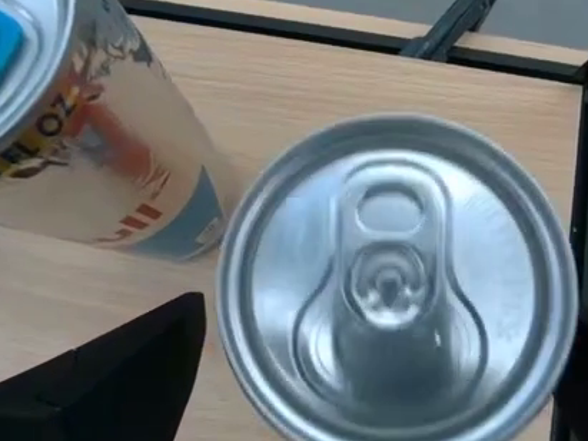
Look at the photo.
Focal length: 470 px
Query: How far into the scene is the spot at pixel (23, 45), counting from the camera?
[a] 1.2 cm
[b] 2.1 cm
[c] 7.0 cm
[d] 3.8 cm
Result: [c]
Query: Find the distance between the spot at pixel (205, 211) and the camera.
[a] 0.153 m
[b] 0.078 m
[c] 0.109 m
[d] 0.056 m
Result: [a]
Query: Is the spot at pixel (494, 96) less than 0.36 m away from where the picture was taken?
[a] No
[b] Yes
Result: [b]
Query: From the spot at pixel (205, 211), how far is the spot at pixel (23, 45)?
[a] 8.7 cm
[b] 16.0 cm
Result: [a]
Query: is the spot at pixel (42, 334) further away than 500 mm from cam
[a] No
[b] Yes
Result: [a]
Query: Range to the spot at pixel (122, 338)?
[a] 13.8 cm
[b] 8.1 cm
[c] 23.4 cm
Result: [b]
